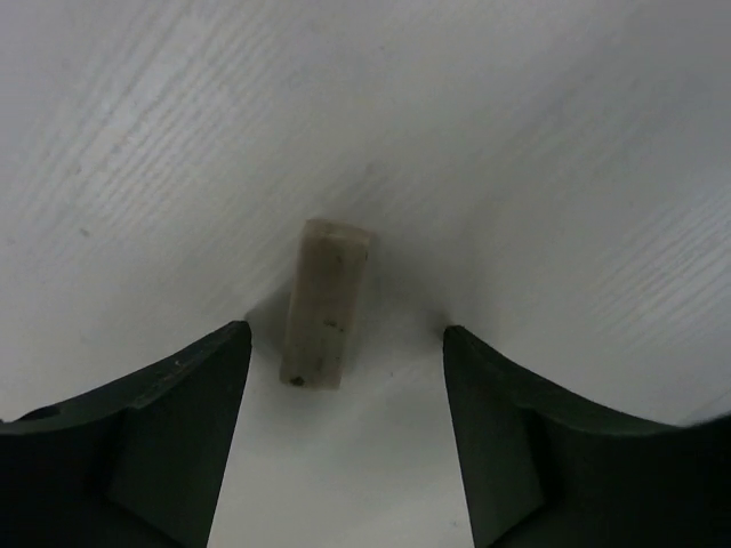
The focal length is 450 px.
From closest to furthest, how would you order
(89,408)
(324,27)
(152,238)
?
1. (89,408)
2. (324,27)
3. (152,238)

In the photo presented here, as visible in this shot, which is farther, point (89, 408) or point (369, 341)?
point (369, 341)

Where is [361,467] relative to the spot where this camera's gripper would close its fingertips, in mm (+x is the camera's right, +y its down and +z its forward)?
(6, 54, 20)

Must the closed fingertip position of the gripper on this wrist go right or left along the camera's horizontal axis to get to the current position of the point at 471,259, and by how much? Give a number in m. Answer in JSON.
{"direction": "right", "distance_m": 0.040}

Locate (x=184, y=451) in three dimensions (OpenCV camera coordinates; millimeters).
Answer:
(-38, 37, 96)

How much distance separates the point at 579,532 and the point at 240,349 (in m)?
0.10

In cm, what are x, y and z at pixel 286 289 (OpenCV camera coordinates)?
(-2.4, 0.3, 14.4)

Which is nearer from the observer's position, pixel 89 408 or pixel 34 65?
pixel 89 408

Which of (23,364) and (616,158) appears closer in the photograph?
(616,158)

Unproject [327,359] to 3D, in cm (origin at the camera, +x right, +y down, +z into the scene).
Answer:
(-1.1, 2.5, 14.1)

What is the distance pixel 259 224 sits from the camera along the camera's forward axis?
136 mm

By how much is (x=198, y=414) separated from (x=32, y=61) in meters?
0.11

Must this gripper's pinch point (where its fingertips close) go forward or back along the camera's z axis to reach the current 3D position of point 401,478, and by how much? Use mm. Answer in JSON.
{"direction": "forward", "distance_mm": 22}

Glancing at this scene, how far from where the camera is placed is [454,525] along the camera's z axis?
18.0 centimetres

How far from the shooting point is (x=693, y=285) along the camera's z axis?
141mm

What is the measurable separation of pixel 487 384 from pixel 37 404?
0.529 ft

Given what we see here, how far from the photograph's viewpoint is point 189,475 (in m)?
0.10

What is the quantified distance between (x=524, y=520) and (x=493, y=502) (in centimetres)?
1.7

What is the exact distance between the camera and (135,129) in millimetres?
126

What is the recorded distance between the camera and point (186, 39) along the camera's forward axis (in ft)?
0.39

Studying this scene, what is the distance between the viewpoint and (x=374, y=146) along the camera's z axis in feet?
0.42

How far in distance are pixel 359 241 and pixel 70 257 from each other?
9.3cm

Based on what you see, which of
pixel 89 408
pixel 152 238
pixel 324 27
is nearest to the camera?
pixel 89 408

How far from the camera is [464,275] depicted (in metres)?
0.14

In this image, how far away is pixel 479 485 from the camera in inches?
4.09

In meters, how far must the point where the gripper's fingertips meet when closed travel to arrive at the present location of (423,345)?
0.03

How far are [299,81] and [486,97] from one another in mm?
51
